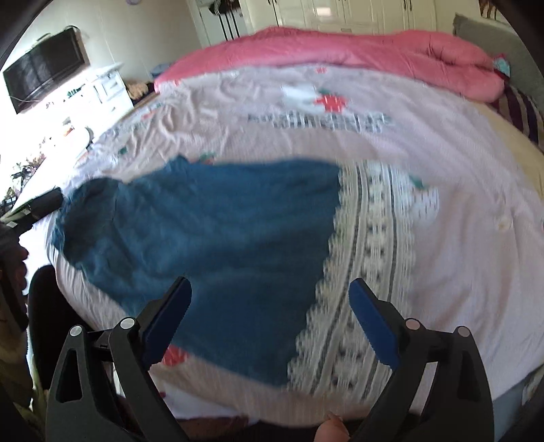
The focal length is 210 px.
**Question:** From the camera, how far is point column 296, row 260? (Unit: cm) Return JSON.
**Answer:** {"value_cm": 15.3}

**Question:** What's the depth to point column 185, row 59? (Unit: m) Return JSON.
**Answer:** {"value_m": 0.751}

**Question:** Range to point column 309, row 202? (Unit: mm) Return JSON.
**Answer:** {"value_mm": 185}

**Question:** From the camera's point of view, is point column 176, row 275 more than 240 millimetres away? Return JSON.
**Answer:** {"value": false}

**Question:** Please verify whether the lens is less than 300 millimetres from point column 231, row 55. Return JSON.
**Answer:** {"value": false}

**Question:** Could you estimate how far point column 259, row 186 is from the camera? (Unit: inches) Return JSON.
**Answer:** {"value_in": 8.5}

